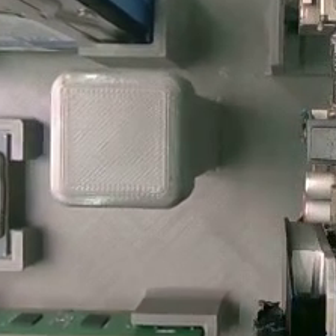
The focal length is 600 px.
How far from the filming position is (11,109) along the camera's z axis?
28.0cm

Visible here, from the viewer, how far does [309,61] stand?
0.797ft

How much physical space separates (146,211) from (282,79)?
0.277ft

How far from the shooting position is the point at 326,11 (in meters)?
0.133

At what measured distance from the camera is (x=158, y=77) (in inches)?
4.97

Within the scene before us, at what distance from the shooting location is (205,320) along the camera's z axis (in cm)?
24.6

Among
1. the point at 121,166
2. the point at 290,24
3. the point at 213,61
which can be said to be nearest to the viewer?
the point at 121,166

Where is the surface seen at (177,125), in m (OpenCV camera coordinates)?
(0.002, -0.009, 0.126)

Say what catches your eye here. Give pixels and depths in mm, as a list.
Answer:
- gpu (329, 217): 143 mm

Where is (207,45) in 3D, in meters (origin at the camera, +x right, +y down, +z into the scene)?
(0.018, -0.054, 0.263)

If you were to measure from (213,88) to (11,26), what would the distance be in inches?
3.54

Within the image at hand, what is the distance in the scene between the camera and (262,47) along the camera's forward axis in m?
0.258

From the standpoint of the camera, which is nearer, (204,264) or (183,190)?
(183,190)

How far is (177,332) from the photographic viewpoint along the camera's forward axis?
0.814 feet

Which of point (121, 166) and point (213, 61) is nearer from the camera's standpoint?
point (121, 166)

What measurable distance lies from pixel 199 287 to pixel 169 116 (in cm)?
15.9

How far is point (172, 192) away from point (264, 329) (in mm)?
40

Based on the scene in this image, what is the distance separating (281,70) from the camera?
23.4 cm
